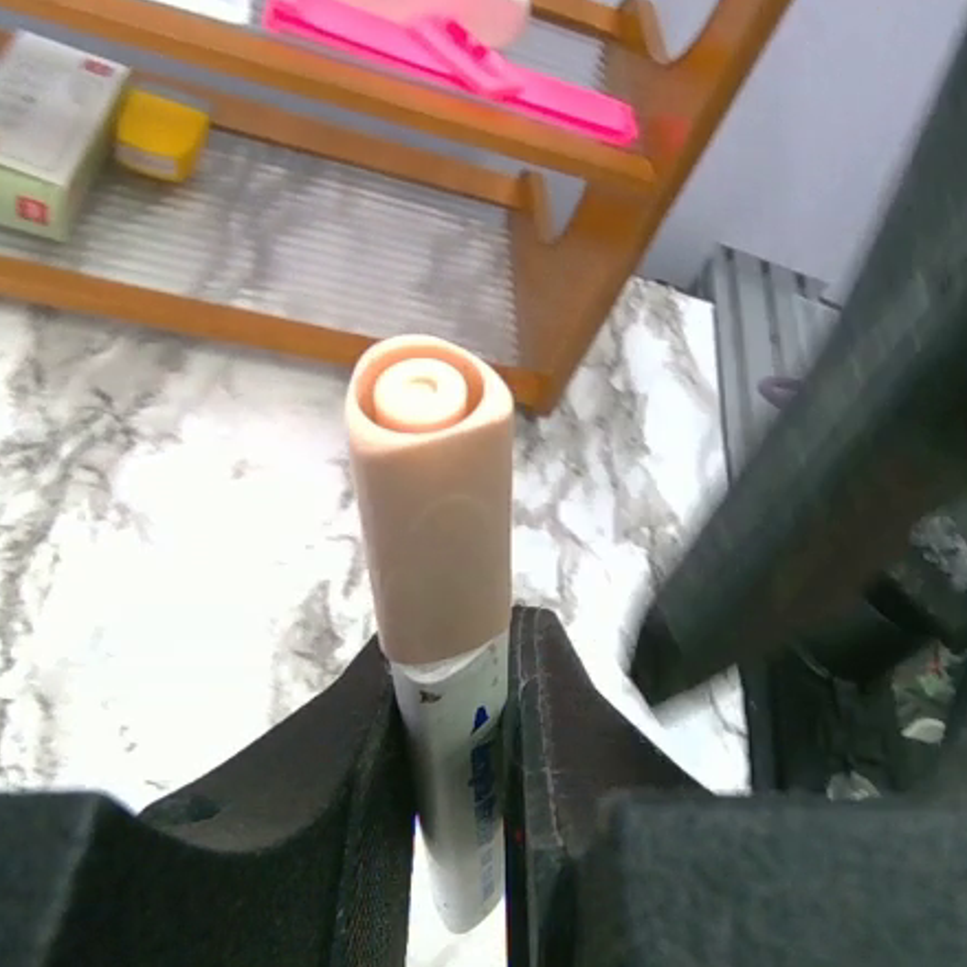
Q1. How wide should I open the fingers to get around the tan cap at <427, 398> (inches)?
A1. ~0.5 in

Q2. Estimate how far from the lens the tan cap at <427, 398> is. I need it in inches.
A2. ~2.7 in

